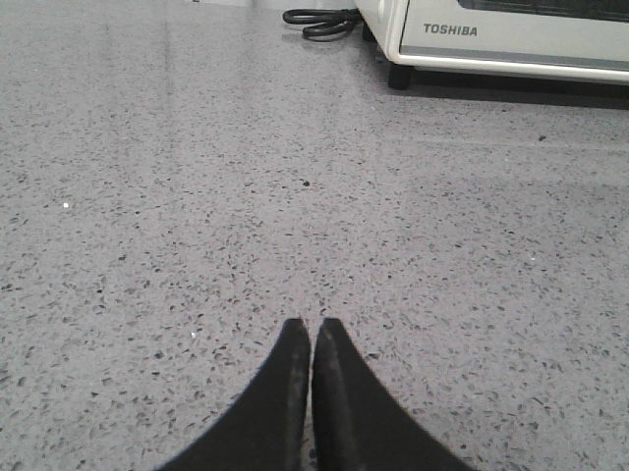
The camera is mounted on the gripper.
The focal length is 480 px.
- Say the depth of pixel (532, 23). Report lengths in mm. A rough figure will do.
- 348 mm
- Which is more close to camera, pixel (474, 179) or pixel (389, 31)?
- pixel (474, 179)
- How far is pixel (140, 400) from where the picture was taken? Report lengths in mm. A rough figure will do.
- 147 mm
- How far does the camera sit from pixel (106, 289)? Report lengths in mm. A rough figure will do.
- 182 mm
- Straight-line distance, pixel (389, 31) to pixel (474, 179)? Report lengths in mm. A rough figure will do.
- 139 mm
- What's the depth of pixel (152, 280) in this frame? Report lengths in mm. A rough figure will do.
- 189 mm
